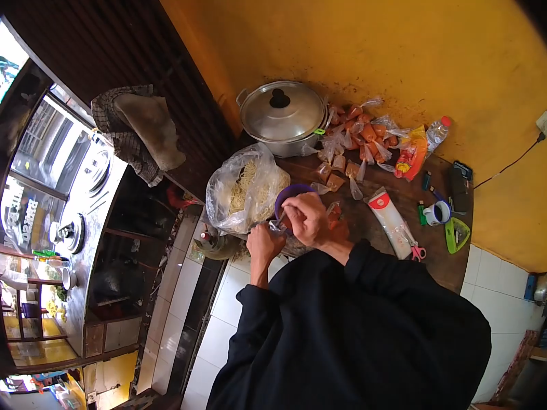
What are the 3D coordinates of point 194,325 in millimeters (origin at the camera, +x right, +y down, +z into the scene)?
(-562, 873, 1268)

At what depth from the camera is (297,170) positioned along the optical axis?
0.691 m

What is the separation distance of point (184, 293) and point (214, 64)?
1467mm

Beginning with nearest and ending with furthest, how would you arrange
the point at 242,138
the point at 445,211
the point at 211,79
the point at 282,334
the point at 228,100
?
the point at 282,334 < the point at 445,211 < the point at 211,79 < the point at 228,100 < the point at 242,138

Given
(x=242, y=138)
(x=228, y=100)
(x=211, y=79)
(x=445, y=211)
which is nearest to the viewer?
(x=445, y=211)

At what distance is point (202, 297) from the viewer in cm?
132.9

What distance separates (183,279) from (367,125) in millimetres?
1524

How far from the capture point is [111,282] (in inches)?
56.12

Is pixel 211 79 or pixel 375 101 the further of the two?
pixel 211 79

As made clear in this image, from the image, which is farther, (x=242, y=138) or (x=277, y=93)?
(x=242, y=138)

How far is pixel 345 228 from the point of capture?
0.560 meters

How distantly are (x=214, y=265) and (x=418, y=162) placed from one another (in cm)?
132.3

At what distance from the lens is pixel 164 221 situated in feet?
5.371

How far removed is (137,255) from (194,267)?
0.706m

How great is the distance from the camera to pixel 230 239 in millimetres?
1268

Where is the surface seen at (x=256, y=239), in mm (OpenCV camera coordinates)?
(-39, 76, 465)

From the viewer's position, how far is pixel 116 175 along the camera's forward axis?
1.039m

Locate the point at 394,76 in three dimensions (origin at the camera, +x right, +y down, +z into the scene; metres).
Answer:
(0.338, -0.354, 0.433)

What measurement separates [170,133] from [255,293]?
407 millimetres

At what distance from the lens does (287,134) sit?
1.978 feet

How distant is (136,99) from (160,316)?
68.97 inches

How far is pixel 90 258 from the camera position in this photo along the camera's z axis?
91.7 cm

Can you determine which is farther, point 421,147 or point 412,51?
point 421,147
